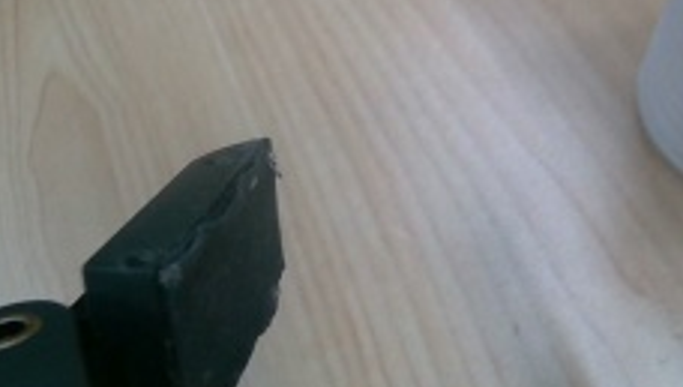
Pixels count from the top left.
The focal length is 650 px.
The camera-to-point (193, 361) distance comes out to 76 millimeters.
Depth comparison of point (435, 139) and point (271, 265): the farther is point (435, 139).
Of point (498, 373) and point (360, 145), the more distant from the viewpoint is point (360, 145).
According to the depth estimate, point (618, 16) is 198 millimeters from the camera.
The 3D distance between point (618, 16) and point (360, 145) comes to 94 millimeters.
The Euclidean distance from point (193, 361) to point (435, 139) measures 129 millimeters.
